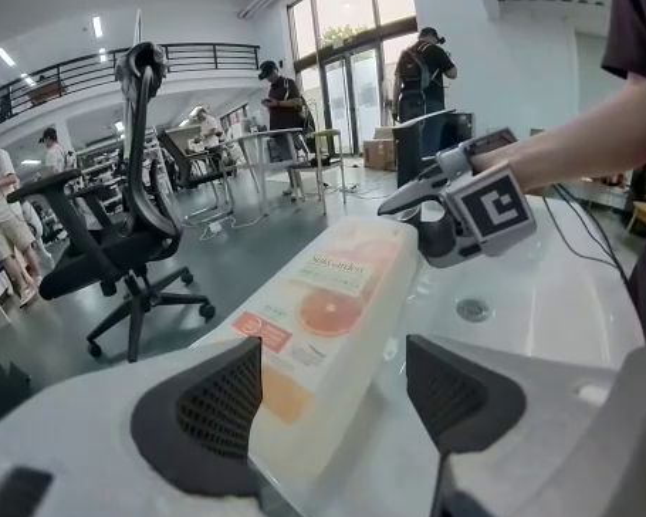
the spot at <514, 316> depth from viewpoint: 29 cm.
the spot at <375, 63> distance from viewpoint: 315 cm.
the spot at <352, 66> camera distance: 348 cm.
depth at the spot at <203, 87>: 393 cm.
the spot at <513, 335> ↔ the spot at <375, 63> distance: 500 cm.
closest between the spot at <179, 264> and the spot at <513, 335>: The spot at <513, 335>.
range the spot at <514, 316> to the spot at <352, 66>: 530 cm.
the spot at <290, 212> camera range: 196 cm.
